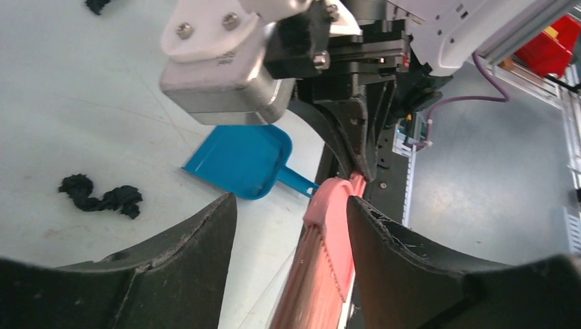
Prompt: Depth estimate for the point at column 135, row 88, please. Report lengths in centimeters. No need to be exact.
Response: 40 centimeters

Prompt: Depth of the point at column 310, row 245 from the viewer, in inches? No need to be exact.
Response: 6 inches

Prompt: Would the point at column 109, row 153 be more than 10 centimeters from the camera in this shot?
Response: yes

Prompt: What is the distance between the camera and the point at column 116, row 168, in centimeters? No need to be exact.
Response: 36 centimeters

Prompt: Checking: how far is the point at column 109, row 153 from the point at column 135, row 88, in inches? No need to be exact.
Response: 4 inches

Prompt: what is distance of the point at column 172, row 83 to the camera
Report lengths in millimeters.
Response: 97 millimeters

